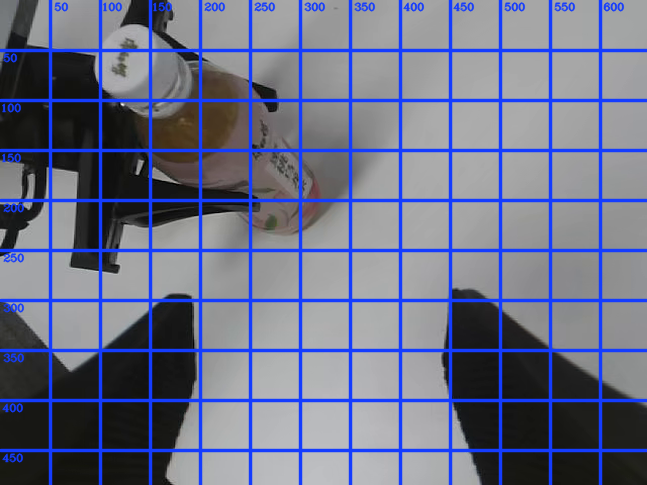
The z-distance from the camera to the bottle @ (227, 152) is 22.2 cm.
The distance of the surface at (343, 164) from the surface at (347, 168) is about 0.5 cm.
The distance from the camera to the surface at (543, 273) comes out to 33.9 cm.
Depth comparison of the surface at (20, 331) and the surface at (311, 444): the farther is the surface at (20, 331).
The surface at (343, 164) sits 39.7 cm from the camera.
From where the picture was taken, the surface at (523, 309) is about 33.6 cm away.
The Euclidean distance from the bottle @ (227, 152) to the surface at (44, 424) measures 16.4 cm.
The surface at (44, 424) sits 6.9 cm from the camera.
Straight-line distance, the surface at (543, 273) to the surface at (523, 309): 2.9 cm.
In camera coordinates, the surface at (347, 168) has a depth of 39.6 cm.
